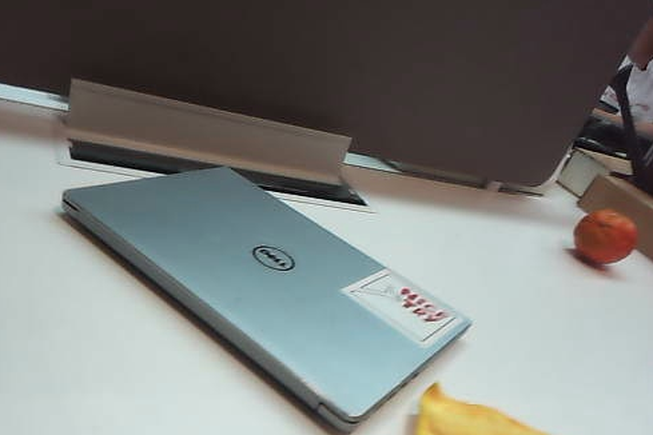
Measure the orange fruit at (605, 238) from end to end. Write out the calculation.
Actual span ≈ 7.8 cm
Endpoints: (601, 209), (609, 263)
Apparent span = sqrt((609 - 601)^2 + (263 - 209)^2) = 55 px
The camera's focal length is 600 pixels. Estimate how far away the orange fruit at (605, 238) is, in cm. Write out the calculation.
Depth = focal length * actual span / apparent span = 600 * 7.8 / 55 = 85.1 cm
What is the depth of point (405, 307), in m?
0.555
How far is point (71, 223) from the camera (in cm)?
53.7
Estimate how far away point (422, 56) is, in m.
0.821
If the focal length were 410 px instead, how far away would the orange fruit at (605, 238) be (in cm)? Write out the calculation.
Depth = focal length * actual span / apparent span = 410 * 7.8 / 55 = 58.1 cm
